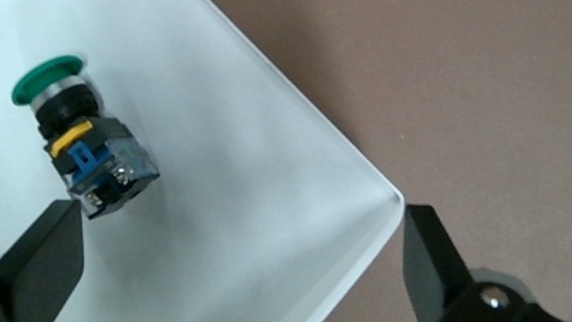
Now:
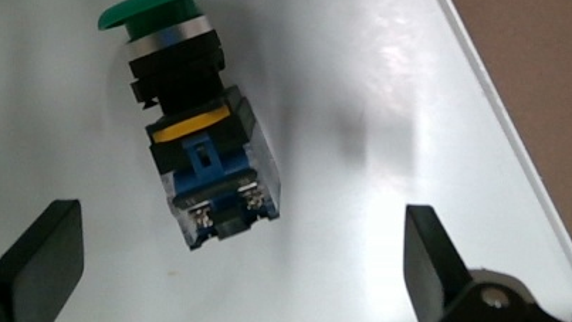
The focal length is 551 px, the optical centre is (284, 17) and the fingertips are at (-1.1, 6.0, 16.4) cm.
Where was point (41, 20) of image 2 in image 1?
out of view
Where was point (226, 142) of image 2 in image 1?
[94, 143]
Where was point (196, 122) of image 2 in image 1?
[70, 135]
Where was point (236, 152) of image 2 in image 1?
[101, 148]
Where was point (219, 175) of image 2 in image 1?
[94, 165]
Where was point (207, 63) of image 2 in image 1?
[78, 102]
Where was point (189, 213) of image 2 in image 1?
[85, 196]
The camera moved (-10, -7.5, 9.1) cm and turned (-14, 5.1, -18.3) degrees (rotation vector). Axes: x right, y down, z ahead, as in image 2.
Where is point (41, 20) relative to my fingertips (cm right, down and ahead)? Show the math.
Match in image 1: out of view, so can't triangulate
Depth by eye ≈ 19.7 cm
Right of the camera = (x − centre x) × depth / focal length = (41 − 284) × 19.7 / 551 = -8.7 cm
Down from the camera = (y − centre y) × depth / focal length = (20 − 17) × 19.7 / 551 = 0.1 cm
From the fingertips = (right, down, depth) − fingertips = (-8.7, 0.1, 19.7) − (-1.1, 6.0, 16.4) = (-7.6, -5.9, 3.3) cm
Is that point where the fingertips would close? no
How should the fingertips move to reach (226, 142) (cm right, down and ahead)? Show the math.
Match in image 1: (94, 143)
Lens distortion: small
Corrected for the turn = (94, 143) rotated by (14, -5.1, 18.3) degrees = (31, -65)
Shift in y = -65 − 142 = -207 px
Pixels from centre = -65 − 17 = -82 px
Depth = (focal length × move down − pixels from centre × move ahead) / shift = (551 × (-7.5) − (-82) × 9.1) / (-207) = (-4132.5 − (-746.2)) / (-207) = -3386.3 / (-207) = 16.4 cm
Right of the camera = (x − centre x) × depth / focal length = (226 − 284) × 16.4 / 551 = -1.7 cm
Down from the camera = (y − centre y) × depth / focal length = (142 − 17) × 16.4 / 551 = 3.7 cm
From the fingertips = (right, down, depth) − fingertips = (-1.7, 3.7, 16.4) − (-1.1, 6.0, 16.4) = (-0.6, -2.3, 0.0) cm
Is that point where the fingertips would close? no
